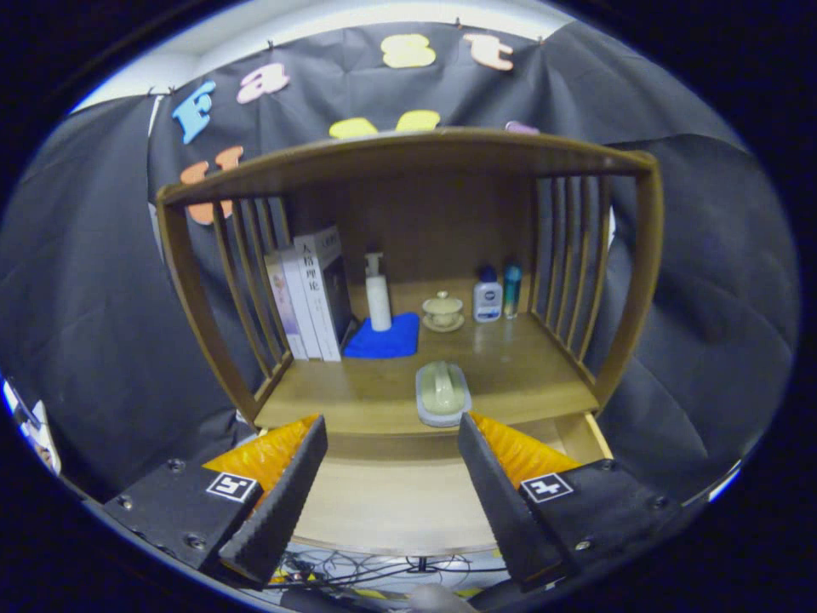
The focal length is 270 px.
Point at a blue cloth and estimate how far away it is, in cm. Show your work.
Pixel: (392, 343)
Opposite edges: (350, 342), (418, 332)
Apparent size = sqrt((418 - 350)^2 + (342 - 332)^2) = 69 px
Real size: about 14.0 cm
Depth = focal length * real size / apparent size = 270 * 14.0 / 69 = 54.8 cm
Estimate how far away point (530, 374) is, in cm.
41.0
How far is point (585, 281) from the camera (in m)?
0.37
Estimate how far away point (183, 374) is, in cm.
88.1
